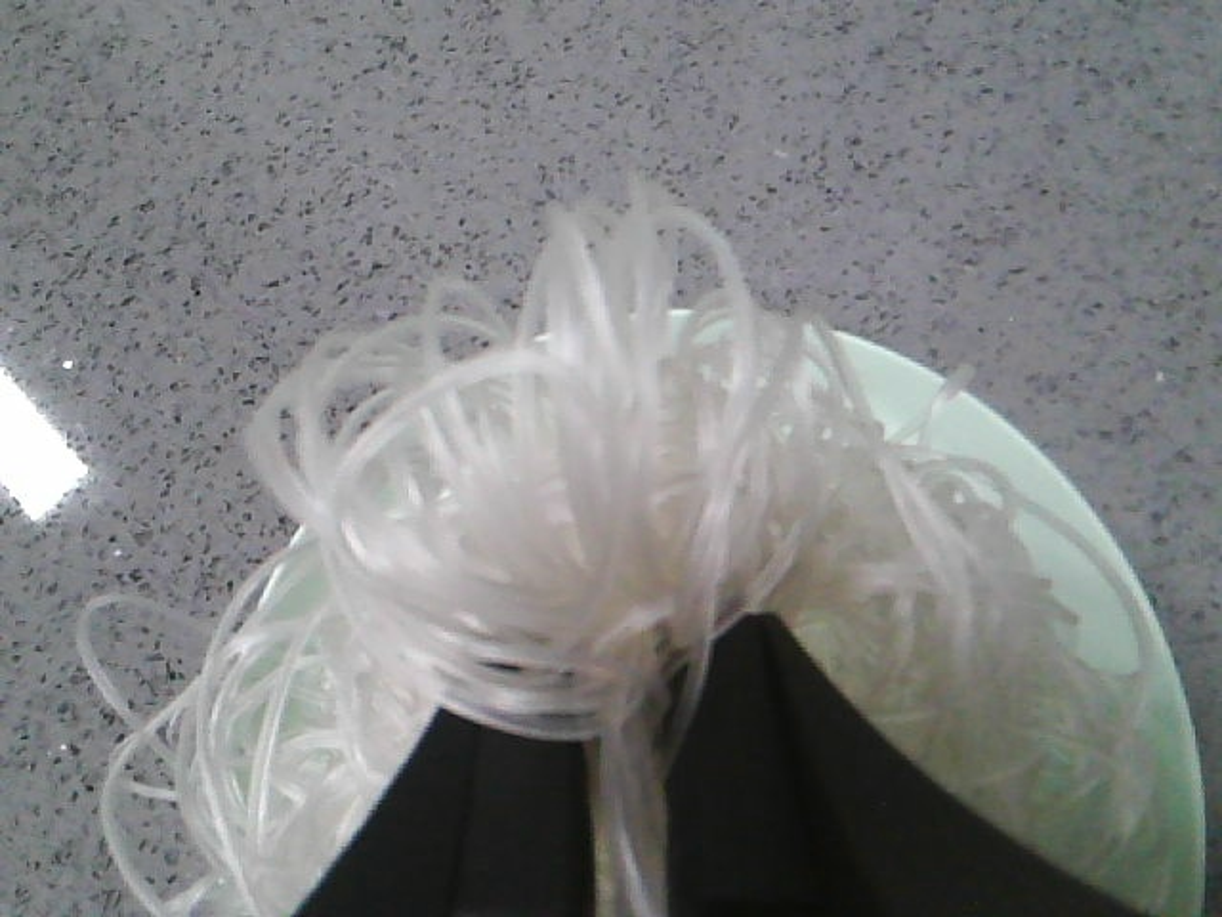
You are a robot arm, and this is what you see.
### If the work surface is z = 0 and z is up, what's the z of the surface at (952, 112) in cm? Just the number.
0.0

